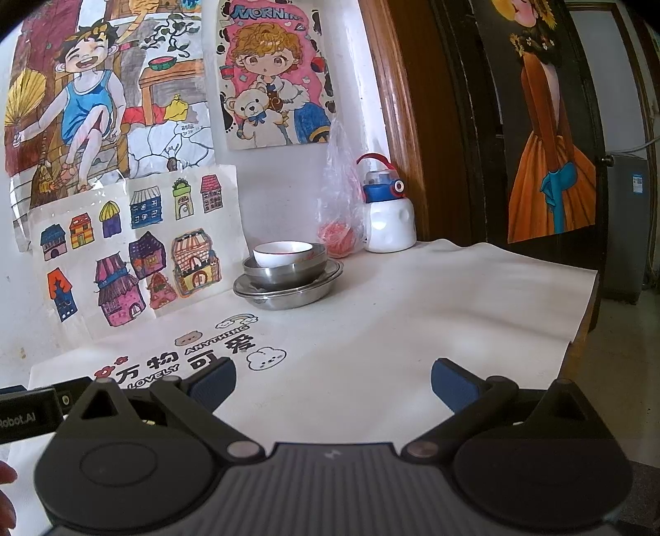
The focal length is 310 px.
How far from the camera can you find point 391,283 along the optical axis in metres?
0.431

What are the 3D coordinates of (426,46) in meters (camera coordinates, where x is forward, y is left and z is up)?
(0.540, -0.224, 0.576)

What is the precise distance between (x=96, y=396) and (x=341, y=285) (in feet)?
1.328

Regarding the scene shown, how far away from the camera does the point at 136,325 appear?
423 millimetres

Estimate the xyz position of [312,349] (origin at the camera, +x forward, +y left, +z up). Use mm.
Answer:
(301, 20, -62)

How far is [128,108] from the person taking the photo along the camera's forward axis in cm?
34.5

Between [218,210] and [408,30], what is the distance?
0.588 metres

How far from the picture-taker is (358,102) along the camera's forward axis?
0.629 m

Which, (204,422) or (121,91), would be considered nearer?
(204,422)

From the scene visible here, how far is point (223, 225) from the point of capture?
0.499m

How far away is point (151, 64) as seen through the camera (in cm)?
34.2

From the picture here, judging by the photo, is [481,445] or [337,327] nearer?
[481,445]

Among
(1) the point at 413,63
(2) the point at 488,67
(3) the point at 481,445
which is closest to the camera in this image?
(3) the point at 481,445

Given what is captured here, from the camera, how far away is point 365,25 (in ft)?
1.686

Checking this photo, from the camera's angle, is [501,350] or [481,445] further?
[501,350]

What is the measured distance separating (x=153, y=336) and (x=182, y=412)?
0.380 metres

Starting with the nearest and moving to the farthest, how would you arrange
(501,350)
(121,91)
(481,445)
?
(481,445) → (501,350) → (121,91)

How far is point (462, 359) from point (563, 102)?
3.651 ft

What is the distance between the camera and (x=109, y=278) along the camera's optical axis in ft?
1.262

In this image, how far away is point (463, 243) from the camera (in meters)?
0.741

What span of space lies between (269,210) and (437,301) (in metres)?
0.353

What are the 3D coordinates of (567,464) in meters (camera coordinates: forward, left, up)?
(0.040, -0.047, -0.036)

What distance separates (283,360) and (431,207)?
0.492 meters
